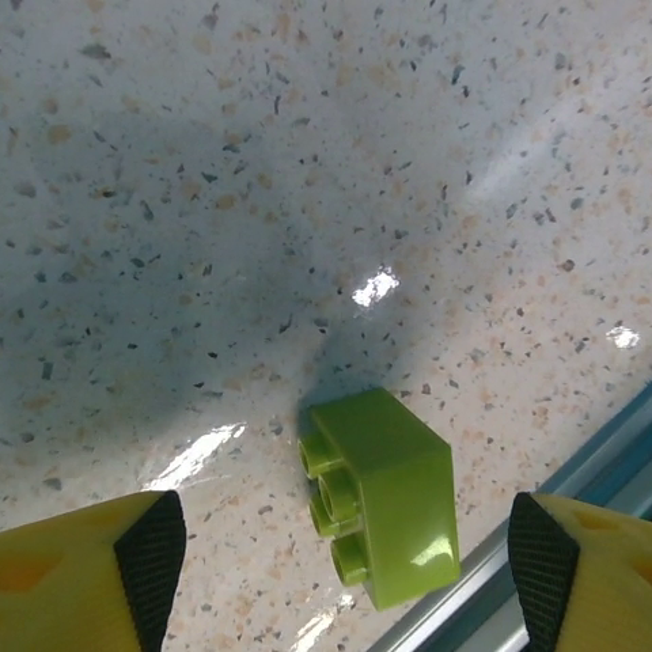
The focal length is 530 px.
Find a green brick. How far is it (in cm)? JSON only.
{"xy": [381, 496], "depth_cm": 9.7}
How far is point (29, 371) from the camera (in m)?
0.100
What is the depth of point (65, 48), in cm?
8.9
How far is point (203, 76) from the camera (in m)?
0.097
